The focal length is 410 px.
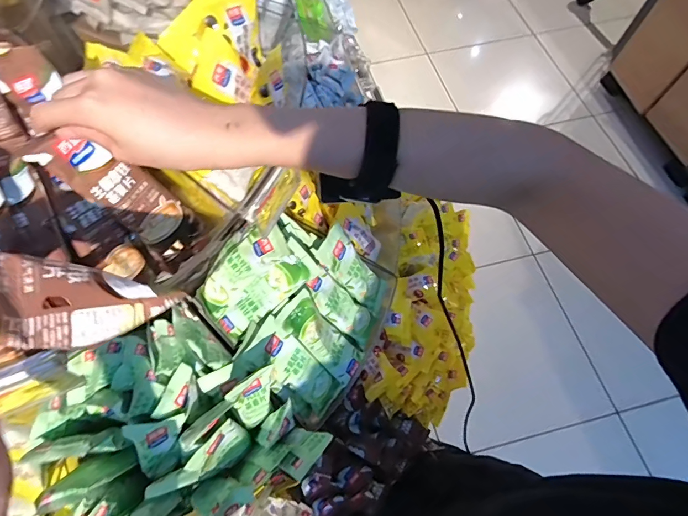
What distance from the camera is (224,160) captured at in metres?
0.270

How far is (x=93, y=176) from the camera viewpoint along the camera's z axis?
305 millimetres

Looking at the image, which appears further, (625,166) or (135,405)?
(625,166)

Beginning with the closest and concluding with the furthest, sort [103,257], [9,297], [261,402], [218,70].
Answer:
1. [9,297]
2. [103,257]
3. [218,70]
4. [261,402]

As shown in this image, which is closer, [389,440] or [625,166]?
[389,440]

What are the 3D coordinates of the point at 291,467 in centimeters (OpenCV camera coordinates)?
(-5.7, 22.3, 43.2)

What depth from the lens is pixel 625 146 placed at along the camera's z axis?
2.138 m

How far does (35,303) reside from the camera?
0.190 m

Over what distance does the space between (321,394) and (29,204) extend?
15.15 inches

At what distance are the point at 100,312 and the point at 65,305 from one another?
0.016 metres

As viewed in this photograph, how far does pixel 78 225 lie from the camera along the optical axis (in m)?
0.317

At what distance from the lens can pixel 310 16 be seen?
2.867ft

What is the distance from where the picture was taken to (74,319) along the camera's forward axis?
19.2 centimetres

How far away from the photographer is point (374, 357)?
28.55 inches

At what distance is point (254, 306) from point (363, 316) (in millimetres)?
159

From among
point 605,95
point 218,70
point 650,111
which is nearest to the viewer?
point 218,70

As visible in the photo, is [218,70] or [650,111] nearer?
[218,70]

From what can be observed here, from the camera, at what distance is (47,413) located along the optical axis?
39.3cm

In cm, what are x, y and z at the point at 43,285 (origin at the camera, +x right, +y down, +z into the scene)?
(-14.9, 1.4, 19.4)

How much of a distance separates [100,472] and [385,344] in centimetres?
48.1

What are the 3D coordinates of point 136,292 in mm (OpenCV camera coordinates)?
(-110, 18, 210)

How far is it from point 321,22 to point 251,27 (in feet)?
1.835

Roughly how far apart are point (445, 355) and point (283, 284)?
1.238 ft
